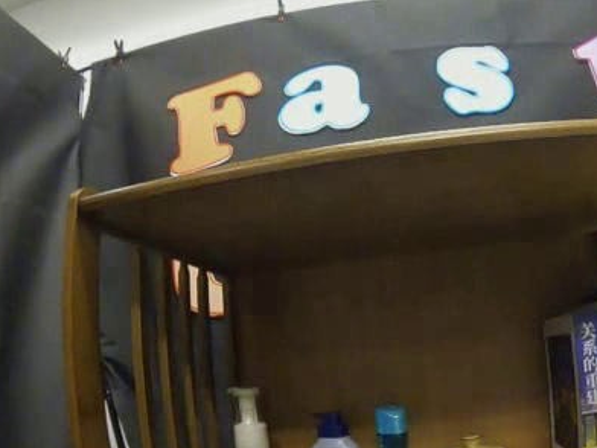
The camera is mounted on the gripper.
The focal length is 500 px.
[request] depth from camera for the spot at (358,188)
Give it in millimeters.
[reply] 439 mm
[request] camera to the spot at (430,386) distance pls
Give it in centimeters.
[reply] 64.5 cm
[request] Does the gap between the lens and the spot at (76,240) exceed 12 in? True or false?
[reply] true
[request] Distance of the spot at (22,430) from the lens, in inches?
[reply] 37.2 in
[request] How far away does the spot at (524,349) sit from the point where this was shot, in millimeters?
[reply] 622 mm
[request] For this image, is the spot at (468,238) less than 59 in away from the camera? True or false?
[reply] true
